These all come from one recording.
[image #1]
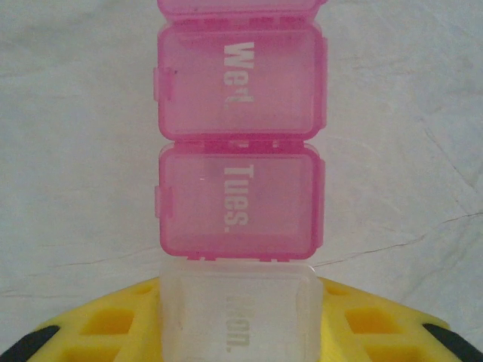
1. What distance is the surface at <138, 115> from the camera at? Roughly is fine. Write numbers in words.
One hundred thirty-five millimetres.
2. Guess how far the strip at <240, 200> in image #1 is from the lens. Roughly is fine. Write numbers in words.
Seventy-two millimetres.
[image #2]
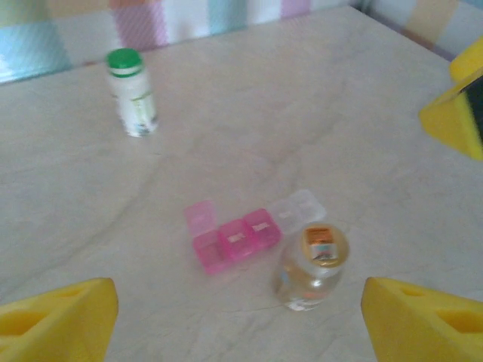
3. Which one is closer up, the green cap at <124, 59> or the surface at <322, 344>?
The surface at <322, 344>.
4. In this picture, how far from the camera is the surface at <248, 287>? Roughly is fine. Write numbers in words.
Two hundred eighty-nine millimetres.
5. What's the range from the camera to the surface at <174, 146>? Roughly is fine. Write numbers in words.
Four hundred two millimetres.
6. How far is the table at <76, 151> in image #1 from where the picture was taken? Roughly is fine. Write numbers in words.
One hundred thirty-four millimetres.
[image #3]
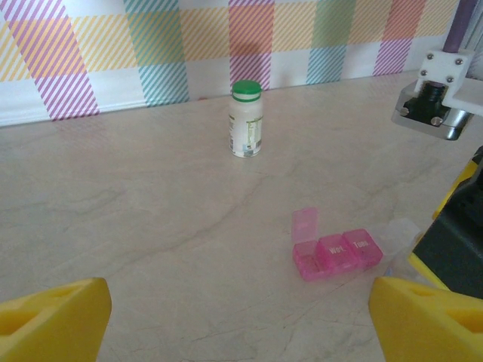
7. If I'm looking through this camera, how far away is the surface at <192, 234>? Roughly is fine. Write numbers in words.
Three hundred forty-eight millimetres.
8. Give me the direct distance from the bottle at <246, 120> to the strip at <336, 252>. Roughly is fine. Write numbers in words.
Two hundred twelve millimetres.
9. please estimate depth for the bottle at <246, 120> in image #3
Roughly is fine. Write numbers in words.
Four hundred fourteen millimetres.
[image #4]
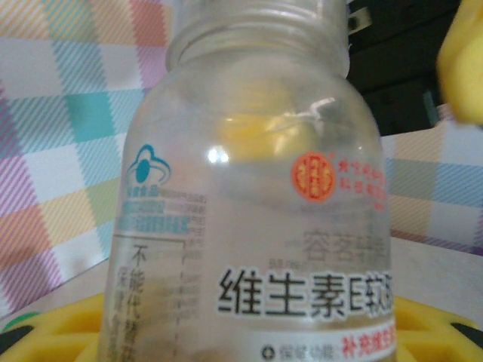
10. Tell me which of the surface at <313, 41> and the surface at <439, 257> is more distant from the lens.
The surface at <439, 257>.
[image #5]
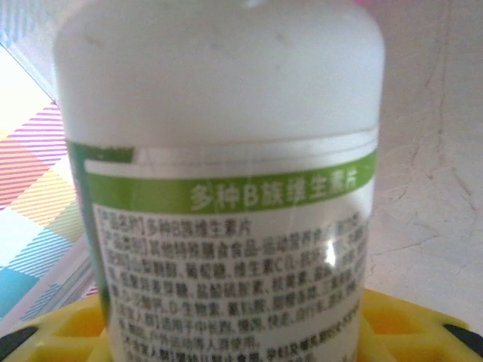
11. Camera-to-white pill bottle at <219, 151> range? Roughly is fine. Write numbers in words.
Forty-two millimetres.
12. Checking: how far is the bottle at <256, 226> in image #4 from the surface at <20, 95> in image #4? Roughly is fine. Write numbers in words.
Five hundred seventy millimetres.
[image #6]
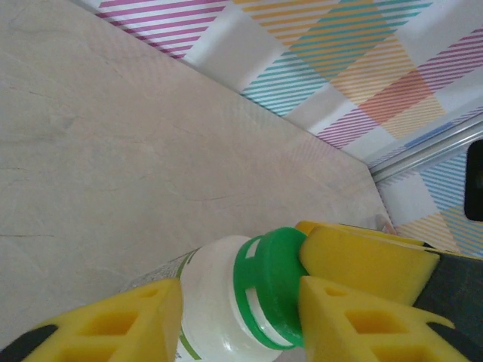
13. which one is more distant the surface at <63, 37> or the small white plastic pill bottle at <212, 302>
The surface at <63, 37>.
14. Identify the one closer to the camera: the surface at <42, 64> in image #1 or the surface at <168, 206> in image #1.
The surface at <168, 206> in image #1.
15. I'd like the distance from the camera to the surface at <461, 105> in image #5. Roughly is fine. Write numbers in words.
Eighty millimetres.
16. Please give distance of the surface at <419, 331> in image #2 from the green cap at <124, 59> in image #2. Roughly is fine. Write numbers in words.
Three hundred sixty-four millimetres.
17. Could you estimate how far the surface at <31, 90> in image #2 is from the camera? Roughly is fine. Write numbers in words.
Four hundred sixty-two millimetres.
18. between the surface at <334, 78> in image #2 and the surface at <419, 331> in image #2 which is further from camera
The surface at <334, 78> in image #2.
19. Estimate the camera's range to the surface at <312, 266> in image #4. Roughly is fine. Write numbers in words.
Forty-eight millimetres.
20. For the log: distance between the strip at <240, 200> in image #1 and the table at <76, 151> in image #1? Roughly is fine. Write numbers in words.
Ninety-eight millimetres.
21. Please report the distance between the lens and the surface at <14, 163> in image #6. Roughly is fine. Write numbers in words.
One hundred fifty-four millimetres.
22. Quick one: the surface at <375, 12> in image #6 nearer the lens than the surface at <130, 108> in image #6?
No.
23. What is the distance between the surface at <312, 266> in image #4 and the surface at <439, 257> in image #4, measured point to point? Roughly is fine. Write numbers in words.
Six hundred seventy millimetres.
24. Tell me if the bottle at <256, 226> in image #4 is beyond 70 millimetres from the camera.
No.
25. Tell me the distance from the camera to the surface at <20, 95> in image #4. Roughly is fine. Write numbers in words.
Four hundred seventy-two millimetres.
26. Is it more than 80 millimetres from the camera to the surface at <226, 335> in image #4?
No.
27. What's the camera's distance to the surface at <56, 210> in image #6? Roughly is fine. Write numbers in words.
One hundred fifty-nine millimetres.
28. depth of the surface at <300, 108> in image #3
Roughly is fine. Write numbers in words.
Five hundred eighty-one millimetres.
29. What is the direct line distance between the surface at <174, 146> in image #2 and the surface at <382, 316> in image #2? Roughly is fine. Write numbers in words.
Three hundred fifty-five millimetres.
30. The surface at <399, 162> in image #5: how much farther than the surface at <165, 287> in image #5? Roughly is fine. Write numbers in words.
Sixty-three millimetres.
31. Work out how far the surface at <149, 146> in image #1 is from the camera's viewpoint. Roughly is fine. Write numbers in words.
One hundred thirty-six millimetres.
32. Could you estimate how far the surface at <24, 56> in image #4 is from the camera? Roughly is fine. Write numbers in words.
Four hundred seventy-one millimetres.
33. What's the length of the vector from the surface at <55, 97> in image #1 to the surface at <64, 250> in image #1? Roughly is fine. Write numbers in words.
Sixty-nine millimetres.
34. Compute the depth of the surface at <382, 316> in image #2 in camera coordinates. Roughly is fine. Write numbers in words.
Eighty-two millimetres.
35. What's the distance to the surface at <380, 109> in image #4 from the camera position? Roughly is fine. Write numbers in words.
One hundred forty-five millimetres.
